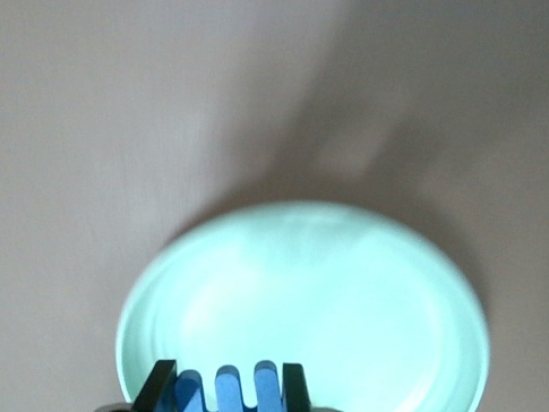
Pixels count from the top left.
* **the green plate @ x=365, y=298 range from camera:** 23.8 cm
* **distance from camera to pixel x=99, y=71:** 20.7 cm
* **distance from camera to pixel x=436, y=161:** 21.7 cm
* **depth of pixel x=83, y=190:** 22.7 cm
* **pixel x=160, y=162 z distance from camera:** 22.1 cm
* **pixel x=161, y=197 distance from lens:** 22.7 cm
* **depth at pixel x=120, y=11:** 19.8 cm
* **viewer distance to pixel x=42, y=202:** 23.0 cm
